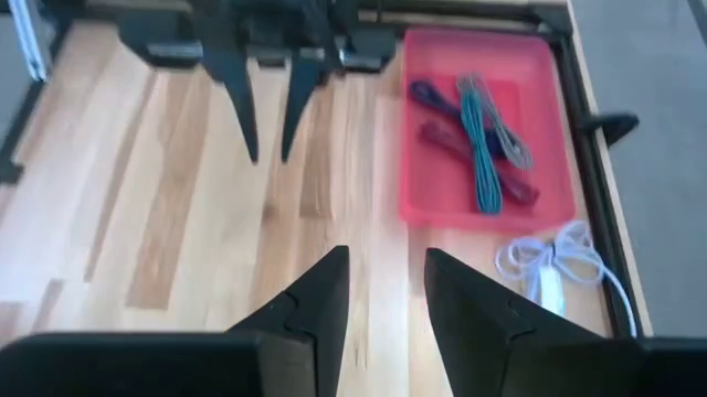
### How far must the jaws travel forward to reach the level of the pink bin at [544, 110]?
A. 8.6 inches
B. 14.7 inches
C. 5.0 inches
B. 14.7 inches

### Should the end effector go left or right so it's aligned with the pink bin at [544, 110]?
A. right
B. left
A. right

